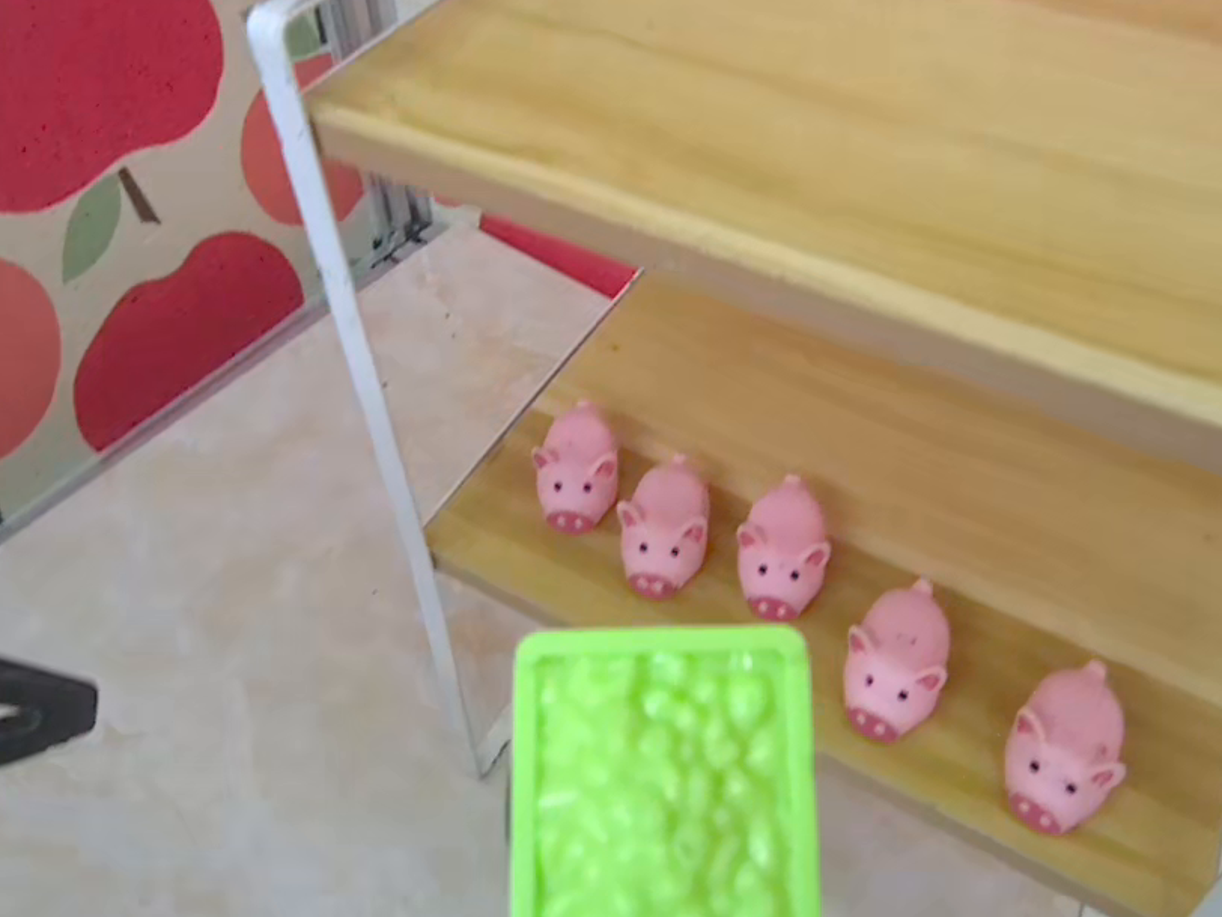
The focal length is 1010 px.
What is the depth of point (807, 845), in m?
0.08
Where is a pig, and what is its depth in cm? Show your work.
Position in the image: (1072, 729)
Endpoints: (1006, 747), (1120, 747)
Size in pixels = 1120 - 1006 = 114 px
Actual size ~ 3.4 cm
Distance = focal length * actual size / size in pixels = 1010 * 3.4 / 114 = 30.1 cm
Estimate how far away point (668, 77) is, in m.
0.28
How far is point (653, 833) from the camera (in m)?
0.08
